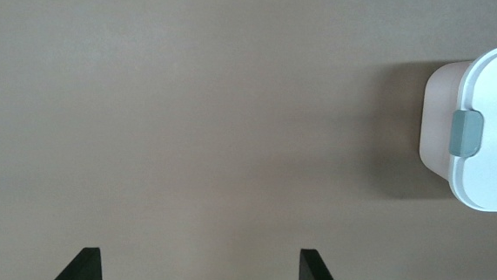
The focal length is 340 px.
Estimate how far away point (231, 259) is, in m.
0.678
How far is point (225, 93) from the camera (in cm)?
61.2
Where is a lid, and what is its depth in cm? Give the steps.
Pixel: (473, 173)
Opposite edges: (473, 62), (473, 208)
Span in the image = 208 - 62 = 146 px
Physical span ≈ 21.0 cm
Distance = focal length * physical span / span in the image = 340 * 21.0 / 146 = 48.9 cm
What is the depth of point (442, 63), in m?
0.594
